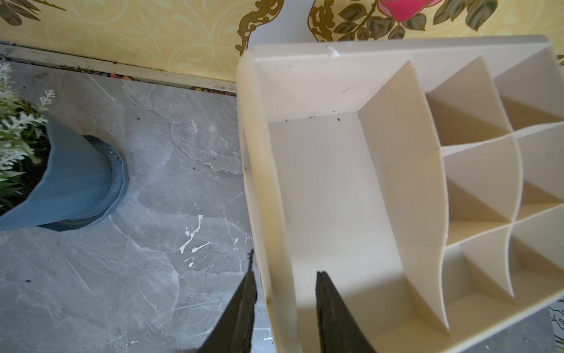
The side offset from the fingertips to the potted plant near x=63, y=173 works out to 23 centimeters left.
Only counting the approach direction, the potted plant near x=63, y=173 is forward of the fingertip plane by 12 centimeters.
